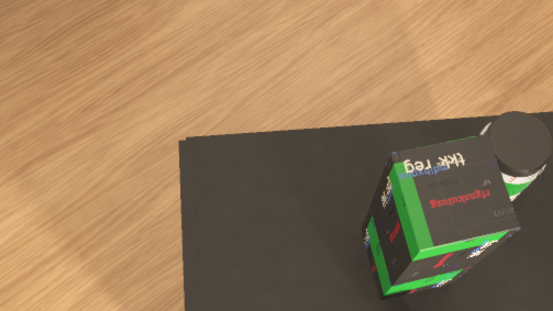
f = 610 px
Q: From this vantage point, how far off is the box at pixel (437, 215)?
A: around 41.7 cm
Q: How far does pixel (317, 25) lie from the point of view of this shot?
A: around 127.2 cm
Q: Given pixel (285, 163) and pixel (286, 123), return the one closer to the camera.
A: pixel (285, 163)
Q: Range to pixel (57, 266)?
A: around 108.7 cm
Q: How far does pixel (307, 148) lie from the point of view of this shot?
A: around 65.3 cm
